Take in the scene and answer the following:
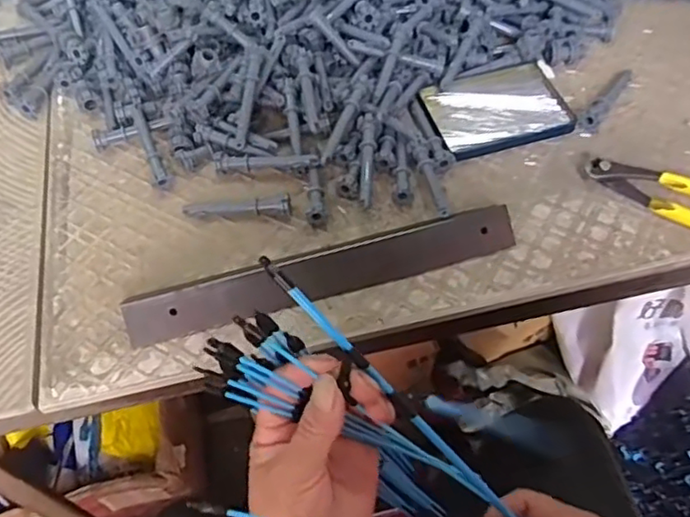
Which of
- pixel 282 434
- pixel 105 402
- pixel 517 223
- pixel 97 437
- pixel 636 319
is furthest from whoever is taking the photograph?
pixel 97 437

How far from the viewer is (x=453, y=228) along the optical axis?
1.695 feet

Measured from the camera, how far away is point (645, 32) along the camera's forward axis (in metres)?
0.67

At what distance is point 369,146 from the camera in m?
0.57

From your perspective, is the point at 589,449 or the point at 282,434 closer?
the point at 282,434

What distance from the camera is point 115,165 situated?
1.972ft

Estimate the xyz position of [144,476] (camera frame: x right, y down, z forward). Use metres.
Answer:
(-0.316, 0.344, 0.978)

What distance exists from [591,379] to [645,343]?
4.37 inches

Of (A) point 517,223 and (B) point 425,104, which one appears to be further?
(B) point 425,104

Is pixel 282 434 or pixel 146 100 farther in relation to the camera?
pixel 146 100

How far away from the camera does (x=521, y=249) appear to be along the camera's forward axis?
0.52 metres

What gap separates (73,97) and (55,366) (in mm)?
308

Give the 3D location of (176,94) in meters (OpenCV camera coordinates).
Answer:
(-0.165, -0.160, 0.619)

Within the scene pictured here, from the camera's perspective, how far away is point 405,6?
2.252ft

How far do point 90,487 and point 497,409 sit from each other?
68.8 cm

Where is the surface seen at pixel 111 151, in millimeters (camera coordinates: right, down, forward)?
(-226, -103, 610)

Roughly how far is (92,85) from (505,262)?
17.54 inches

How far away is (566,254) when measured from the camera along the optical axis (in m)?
0.52

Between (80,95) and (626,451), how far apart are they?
2.976 ft

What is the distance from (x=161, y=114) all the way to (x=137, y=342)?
0.828ft

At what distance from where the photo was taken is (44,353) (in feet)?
1.59

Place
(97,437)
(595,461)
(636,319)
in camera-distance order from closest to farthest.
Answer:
1. (595,461)
2. (636,319)
3. (97,437)

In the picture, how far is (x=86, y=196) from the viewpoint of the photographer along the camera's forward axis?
57.9 centimetres
